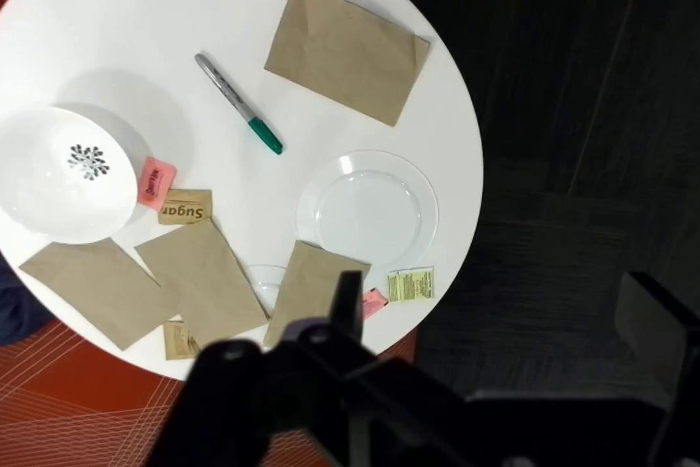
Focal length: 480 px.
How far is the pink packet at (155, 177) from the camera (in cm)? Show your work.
Physical span: about 5.8 cm
Opposite edges: (144, 205), (163, 161)
Span in the image = sqrt((163 - 144)^2 + (205 - 161)^2) = 48 px
Depth = focal length * physical span / span in the image = 480 * 5.8 / 48 = 58.0 cm
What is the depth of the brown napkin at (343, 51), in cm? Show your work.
Physical span: about 16.3 cm
Opposite edges: (279, 23), (413, 83)
Span in the image = sqrt((413 - 279)^2 + (83 - 23)^2) = 147 px
Depth = focal length * physical span / span in the image = 480 * 16.3 / 147 = 53.2 cm
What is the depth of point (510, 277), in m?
1.650
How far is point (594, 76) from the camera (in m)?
1.388
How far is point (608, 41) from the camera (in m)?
1.348
